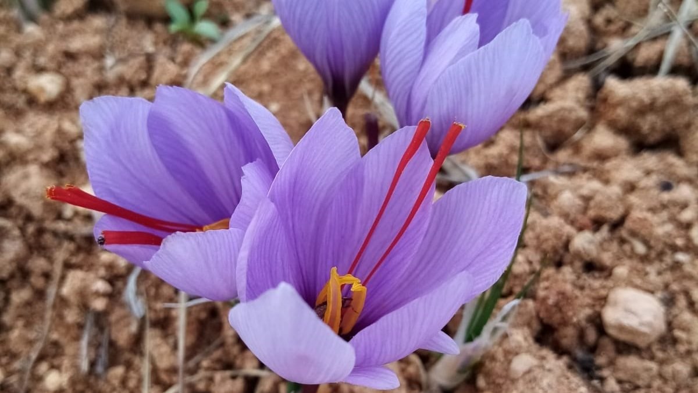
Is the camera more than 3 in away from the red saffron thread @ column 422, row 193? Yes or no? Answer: Yes.
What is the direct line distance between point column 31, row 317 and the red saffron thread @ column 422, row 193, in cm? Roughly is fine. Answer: 10 cm.
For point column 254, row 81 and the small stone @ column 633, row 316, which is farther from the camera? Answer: Point column 254, row 81.
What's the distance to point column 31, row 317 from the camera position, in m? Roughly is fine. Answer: 0.19 m.
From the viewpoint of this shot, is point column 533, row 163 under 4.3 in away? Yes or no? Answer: No.
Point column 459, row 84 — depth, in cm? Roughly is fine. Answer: 14 cm.
